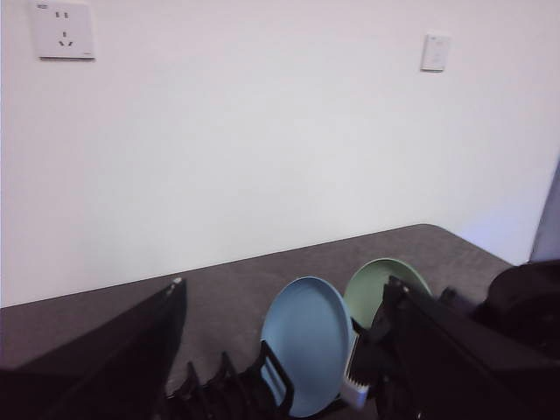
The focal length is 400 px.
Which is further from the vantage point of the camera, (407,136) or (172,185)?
(407,136)

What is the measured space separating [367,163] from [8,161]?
80.2 cm

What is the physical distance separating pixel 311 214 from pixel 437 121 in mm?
448

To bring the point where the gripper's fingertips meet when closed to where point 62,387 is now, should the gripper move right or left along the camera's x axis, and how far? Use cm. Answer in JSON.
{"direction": "left", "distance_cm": 4.0}

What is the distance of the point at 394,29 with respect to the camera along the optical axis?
37.46 inches

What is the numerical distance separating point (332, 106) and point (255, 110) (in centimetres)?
19.7

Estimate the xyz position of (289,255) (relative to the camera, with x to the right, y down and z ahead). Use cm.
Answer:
(0.6, 11.7, 104.6)

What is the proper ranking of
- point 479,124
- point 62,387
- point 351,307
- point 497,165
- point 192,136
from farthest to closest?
1. point 497,165
2. point 479,124
3. point 192,136
4. point 351,307
5. point 62,387

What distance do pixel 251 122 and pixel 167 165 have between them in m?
0.205

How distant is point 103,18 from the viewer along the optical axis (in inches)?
27.35

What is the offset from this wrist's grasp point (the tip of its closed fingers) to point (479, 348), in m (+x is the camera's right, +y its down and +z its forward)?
(0.041, 0.003, -0.047)

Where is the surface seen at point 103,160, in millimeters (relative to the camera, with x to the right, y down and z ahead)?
(-358, -98, 780)

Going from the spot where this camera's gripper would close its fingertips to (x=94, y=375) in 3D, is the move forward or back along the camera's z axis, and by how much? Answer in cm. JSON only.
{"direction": "back", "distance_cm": 5.3}

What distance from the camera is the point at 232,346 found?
0.731 meters

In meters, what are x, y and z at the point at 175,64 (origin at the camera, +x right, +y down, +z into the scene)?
(-0.215, -0.284, 0.772)

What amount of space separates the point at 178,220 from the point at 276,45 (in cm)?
43.8

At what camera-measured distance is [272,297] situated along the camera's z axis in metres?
0.870

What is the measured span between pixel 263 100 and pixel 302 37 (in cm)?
15.7

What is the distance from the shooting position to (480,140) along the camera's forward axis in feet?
4.024

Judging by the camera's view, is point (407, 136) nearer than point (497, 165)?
Yes

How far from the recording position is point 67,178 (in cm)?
76.4

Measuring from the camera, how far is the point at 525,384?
69mm

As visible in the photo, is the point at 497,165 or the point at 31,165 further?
the point at 497,165

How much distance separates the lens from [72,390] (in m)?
0.073

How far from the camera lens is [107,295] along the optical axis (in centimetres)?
84.5

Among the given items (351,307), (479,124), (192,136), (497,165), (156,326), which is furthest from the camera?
(497,165)

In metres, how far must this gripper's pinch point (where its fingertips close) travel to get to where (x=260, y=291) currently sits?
0.774
